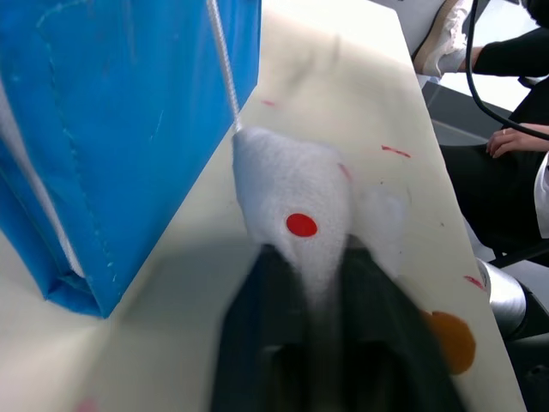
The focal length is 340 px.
**Question:** distance from camera to the pack at pixel 111,129?
**Answer:** around 0.075 m

**Question:** Which is the more distant of pixel 506,373 and the charm at pixel 300,215?
**Answer:** pixel 506,373

**Question:** Check the photo: how much farther is pixel 351,24 than pixel 47,217?
**Answer:** around 0.354 m

**Question:** Give the depth of pixel 51,298 relative to the camera.
**Answer:** around 0.097 m

